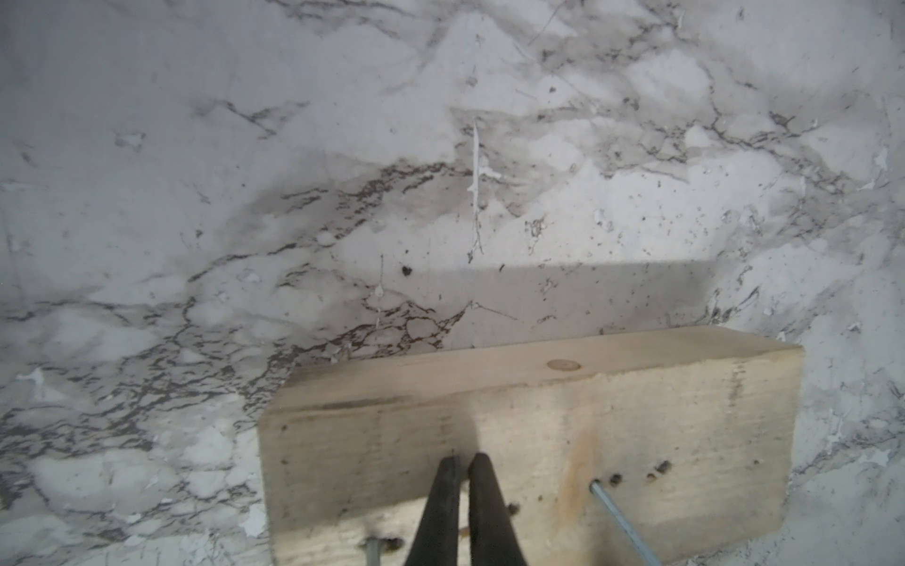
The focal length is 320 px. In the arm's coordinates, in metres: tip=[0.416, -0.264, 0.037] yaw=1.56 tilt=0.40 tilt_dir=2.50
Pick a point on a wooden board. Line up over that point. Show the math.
Wooden board: at (686, 397)
Where the gripper would land: (440, 418)
Error right in the image ≈ 0.074 m
Error up in the image ≈ 0.017 m
Image right, in the arm's axes = (cos(yaw), sin(yaw)) = (cos(1.56), sin(1.56)) = (0.011, 1.000)
Image up, in the arm's axes = (-sin(yaw), cos(yaw)) = (-1.000, 0.011)
Move = error right × image right + error up × image up = 0.074 × (0.011, 1.000) + 0.017 × (-1.000, 0.011) = (-0.016, 0.074) m
Target = tip + move = (0.416, -0.264) + (-0.016, 0.074) = (0.400, -0.190) m
Distance to move = √((-0.016)² + 0.074²) = 0.076 m
Already lined up (within 0.02 m)? 0.076 ≥ 0.02, so no
